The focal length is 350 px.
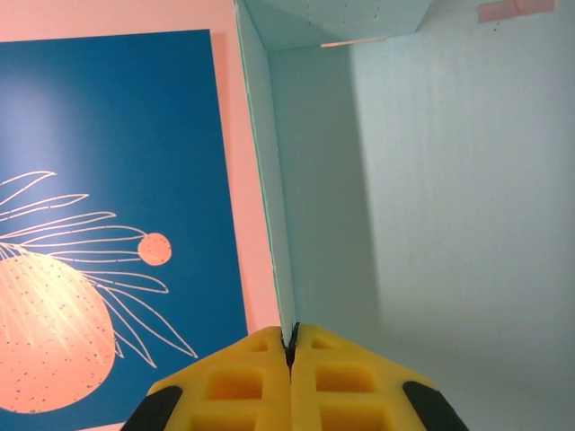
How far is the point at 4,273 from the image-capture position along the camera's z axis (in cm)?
36.9

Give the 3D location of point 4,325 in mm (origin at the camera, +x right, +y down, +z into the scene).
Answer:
(-303, 118, 373)

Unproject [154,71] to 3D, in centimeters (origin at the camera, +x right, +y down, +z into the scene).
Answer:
(-14.2, -15.3, 37.3)

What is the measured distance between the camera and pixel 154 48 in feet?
1.216

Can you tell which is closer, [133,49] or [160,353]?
[133,49]

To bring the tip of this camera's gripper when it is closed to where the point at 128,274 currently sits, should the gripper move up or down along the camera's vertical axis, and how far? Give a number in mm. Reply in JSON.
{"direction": "down", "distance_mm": 30}

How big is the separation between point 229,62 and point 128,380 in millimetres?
370

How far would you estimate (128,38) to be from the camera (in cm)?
36.7

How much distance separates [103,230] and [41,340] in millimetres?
138

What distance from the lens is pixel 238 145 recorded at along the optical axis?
15.31 inches

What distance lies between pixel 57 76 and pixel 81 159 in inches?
3.42

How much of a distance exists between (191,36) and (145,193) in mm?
176

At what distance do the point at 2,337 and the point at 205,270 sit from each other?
0.224m

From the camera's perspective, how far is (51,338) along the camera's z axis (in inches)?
14.97

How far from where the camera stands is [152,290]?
0.390 metres

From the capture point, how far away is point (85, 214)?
0.376m

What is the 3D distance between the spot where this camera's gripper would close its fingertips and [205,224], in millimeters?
313

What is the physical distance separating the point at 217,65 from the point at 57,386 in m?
0.393

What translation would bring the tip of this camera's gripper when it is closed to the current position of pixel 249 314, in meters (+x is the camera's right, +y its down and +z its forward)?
(-0.046, 0.079, 0.310)

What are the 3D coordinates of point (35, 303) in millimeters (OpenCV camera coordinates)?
(-272, 96, 376)

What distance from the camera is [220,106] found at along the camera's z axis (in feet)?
1.259

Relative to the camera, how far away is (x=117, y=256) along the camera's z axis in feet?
1.257
